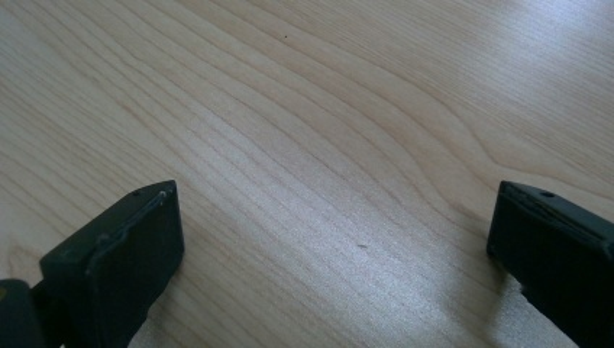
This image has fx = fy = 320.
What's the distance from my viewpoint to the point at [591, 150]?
11.2 cm
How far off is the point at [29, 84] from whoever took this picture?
12.8 cm
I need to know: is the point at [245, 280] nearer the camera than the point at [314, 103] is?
yes
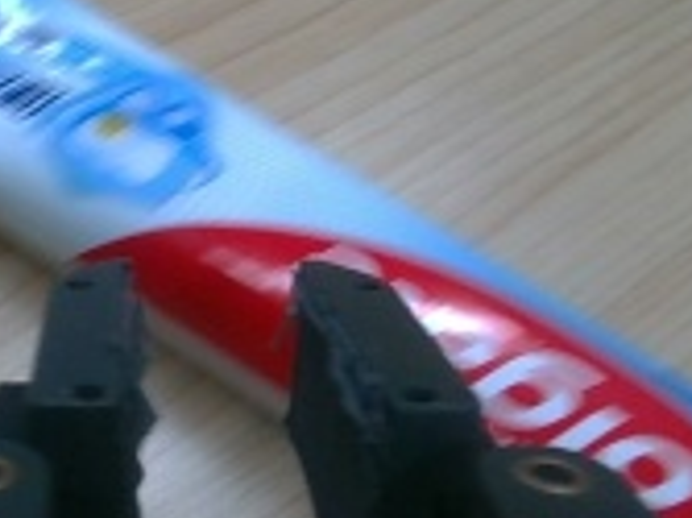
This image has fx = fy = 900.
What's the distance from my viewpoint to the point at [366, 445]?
8.3 cm
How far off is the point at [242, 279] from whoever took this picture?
13.5 cm
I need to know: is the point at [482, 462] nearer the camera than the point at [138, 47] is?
yes
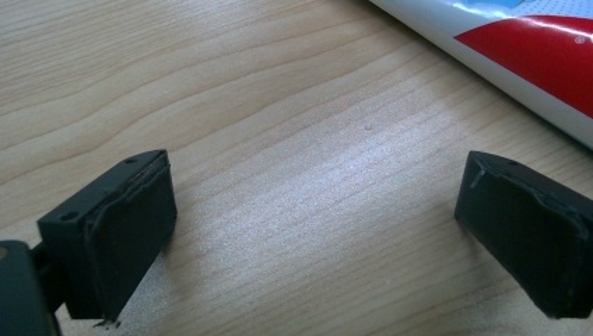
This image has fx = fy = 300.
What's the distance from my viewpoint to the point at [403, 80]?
12.2 cm
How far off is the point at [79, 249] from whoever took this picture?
5.5 cm
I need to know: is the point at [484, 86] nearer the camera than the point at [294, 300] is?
no
